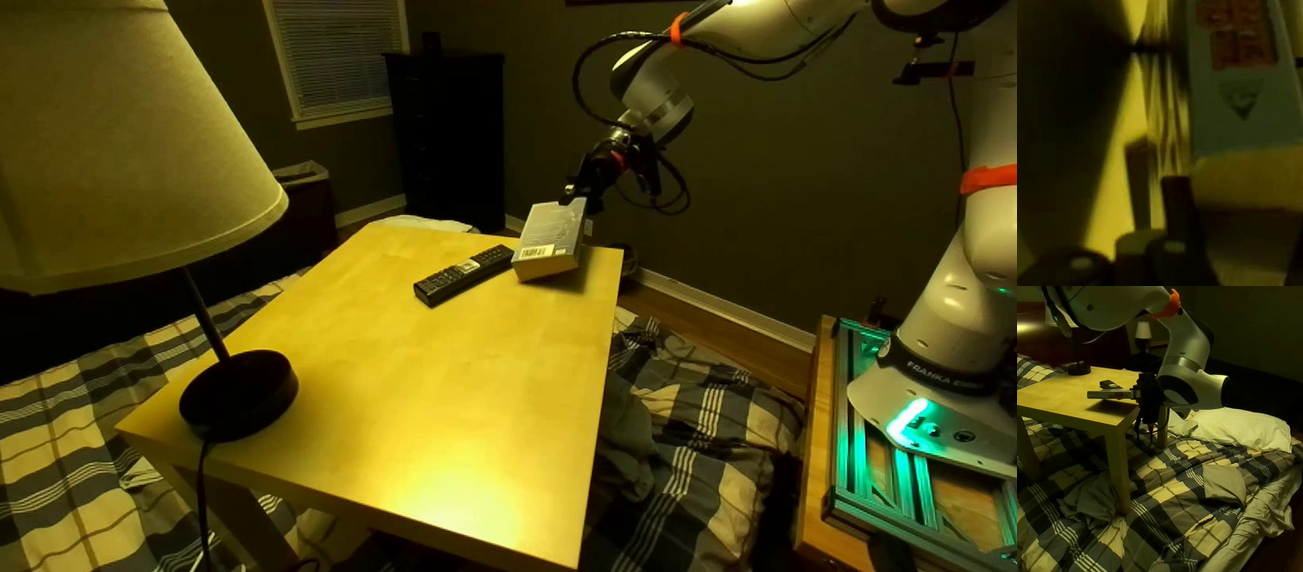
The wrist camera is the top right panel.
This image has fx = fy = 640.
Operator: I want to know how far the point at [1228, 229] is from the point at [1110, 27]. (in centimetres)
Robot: 15.8
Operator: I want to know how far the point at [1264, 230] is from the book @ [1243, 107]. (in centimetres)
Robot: 3.0
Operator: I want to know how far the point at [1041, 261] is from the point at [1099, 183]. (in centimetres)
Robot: 13.8
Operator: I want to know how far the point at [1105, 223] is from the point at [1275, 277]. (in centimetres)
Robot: 11.4
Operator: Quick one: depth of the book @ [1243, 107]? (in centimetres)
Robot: 14.5
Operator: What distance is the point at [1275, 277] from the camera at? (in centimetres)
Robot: 16.1
